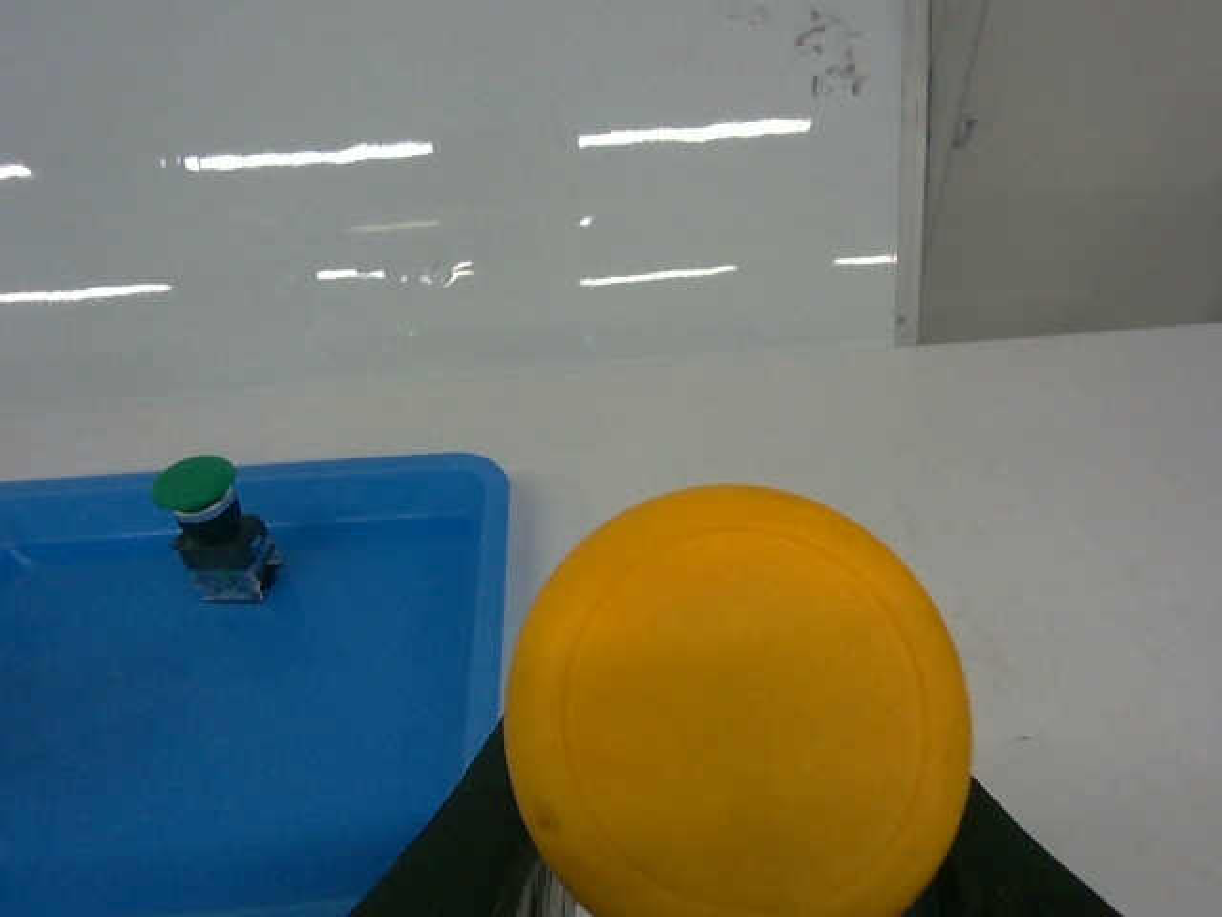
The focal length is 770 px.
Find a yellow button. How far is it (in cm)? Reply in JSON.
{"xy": [739, 698], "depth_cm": 6.5}
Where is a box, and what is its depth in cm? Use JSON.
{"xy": [115, 767], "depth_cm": 34.1}
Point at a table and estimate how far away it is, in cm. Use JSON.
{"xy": [1070, 480], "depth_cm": 48.4}
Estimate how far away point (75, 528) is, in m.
0.449
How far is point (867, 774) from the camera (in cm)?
6.3
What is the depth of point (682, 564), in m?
0.067
